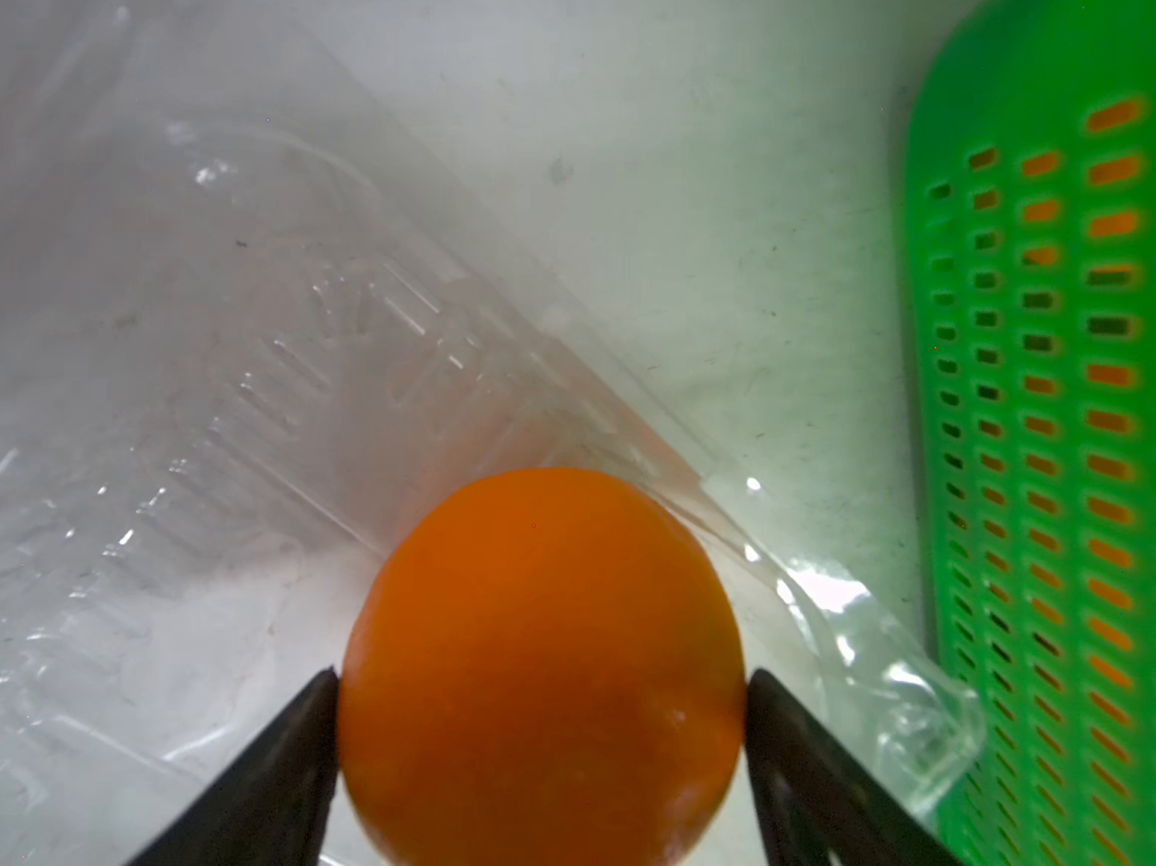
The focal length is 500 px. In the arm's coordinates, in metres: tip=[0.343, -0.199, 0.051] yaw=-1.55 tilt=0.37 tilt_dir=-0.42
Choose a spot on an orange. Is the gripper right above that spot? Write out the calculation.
Orange: pixel (545, 687)
Where the gripper would land: (540, 693)
Gap right in the picture ~ -0.002 m
Gap up in the picture ~ 0.013 m
Picture right, in the arm's axes = (cos(yaw), sin(yaw)) = (cos(-1.55), sin(-1.55)) = (0.021, -1.000)
Picture up, in the arm's axes = (-sin(yaw), cos(yaw)) = (1.000, 0.021)
Move = gap right * picture right + gap up * picture up = -0.002 * (0.021, -1.000) + 0.013 * (1.000, 0.021) = (0.013, 0.002) m
Goal = tip + move = (0.343, -0.199) + (0.013, 0.002) = (0.356, -0.197) m
Length of the move = sqrt(0.013**2 + 0.002**2) = 0.013 m
Lined up (within 0.02 m)? 0.013 < 0.02, so yes
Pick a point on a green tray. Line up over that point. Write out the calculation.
Green tray: pixel (1083, 158)
Where the gripper would land: (540, 693)
Gap right in the picture ~ 0.082 m
Gap up in the picture ~ 0.088 m
Picture right, in the arm's axes = (cos(yaw), sin(yaw)) = (cos(-1.55), sin(-1.55)) = (0.021, -1.000)
Picture up, in the arm's axes = (-sin(yaw), cos(yaw)) = (1.000, 0.021)
Move = gap right * picture right + gap up * picture up = 0.082 * (0.021, -1.000) + 0.088 * (1.000, 0.021) = (0.090, -0.080) m
Goal = tip + move = (0.343, -0.199) + (0.090, -0.080) = (0.433, -0.279) m
Length of the move = sqrt(0.090**2 + (-0.080)**2) = 0.120 m
Lined up before the move (within 0.02 m)? 0.120 >= 0.02, so no
